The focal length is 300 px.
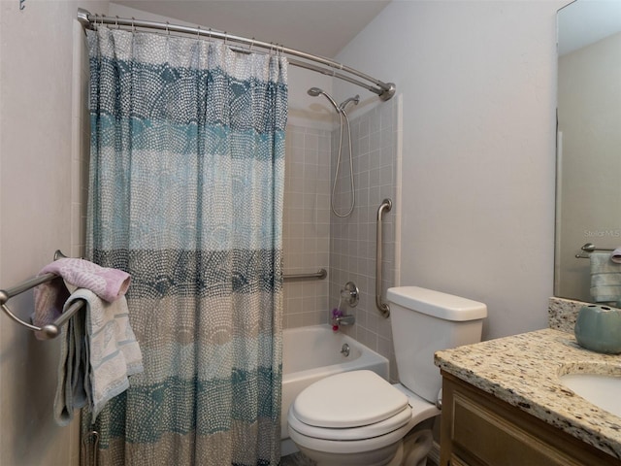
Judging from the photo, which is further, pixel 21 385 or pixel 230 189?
pixel 230 189

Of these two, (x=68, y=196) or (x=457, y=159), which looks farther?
(x=457, y=159)

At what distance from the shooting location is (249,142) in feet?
4.50

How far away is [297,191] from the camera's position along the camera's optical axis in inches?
89.7

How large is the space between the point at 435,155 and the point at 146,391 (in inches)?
64.5

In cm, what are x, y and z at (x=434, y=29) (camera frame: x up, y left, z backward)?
(97, -59, -144)

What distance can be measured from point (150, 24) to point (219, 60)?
28cm

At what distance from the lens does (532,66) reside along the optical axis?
1.06m

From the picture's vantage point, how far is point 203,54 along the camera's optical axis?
128cm

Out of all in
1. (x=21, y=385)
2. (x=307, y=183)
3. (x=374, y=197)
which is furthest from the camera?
(x=307, y=183)

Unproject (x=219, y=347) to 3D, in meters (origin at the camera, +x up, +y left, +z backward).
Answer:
(-0.49, 0.39, -1.31)

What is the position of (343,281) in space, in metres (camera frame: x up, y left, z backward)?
(-0.35, -0.24, -2.20)

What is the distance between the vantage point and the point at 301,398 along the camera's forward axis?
115 cm

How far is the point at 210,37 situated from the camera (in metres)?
1.32

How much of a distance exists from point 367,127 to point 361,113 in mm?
135

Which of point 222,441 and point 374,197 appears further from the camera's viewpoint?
point 374,197

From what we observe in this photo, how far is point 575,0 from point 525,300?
986 millimetres

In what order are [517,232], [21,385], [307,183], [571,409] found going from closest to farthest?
[571,409] → [21,385] → [517,232] → [307,183]

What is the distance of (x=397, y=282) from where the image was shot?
1.67 metres

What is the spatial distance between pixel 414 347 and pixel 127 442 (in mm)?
1230

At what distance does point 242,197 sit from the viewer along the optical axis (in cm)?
137

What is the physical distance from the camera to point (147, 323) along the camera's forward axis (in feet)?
4.06

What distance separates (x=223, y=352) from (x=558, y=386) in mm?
1144
